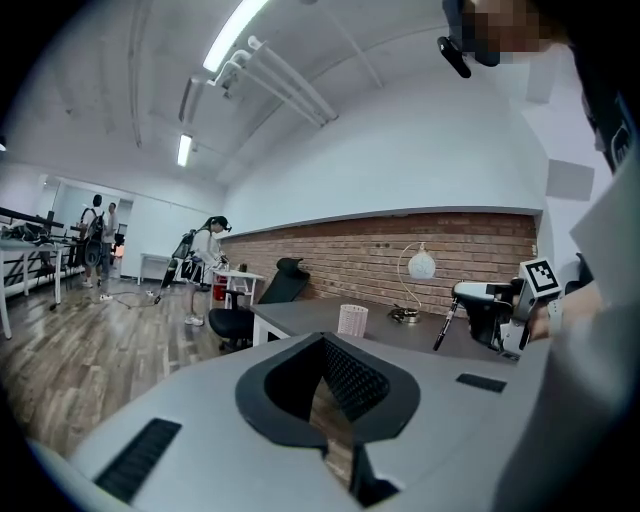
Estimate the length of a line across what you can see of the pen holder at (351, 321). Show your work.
Actual size ~ 8.3 cm
Edge pixels: (339, 318), (366, 322)
Size in pixels = sqrt((366 - 339)**2 + (322 - 318)**2) = 27 px
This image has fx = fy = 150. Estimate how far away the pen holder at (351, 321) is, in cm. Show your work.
Distance from the camera = focal length * actual size / size in pixels = 150 * 8.3 / 27 = 46.1 cm
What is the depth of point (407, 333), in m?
0.517
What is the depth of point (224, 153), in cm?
264.6
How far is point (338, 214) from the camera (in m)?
1.277
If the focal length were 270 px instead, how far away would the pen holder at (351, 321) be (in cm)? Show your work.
Distance from the camera = focal length * actual size / size in pixels = 270 * 8.3 / 27 = 83.0 cm
